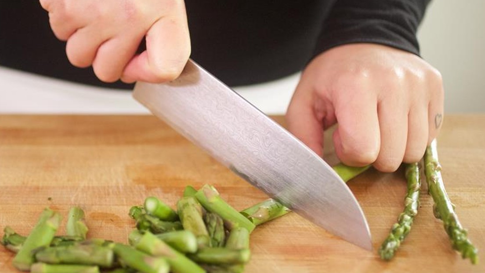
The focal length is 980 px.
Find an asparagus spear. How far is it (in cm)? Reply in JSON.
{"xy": [446, 206], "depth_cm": 56.5}
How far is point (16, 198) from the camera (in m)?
0.597
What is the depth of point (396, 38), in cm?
64.2
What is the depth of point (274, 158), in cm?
57.7
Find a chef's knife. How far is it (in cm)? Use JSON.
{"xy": [255, 149], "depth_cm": 58.5}
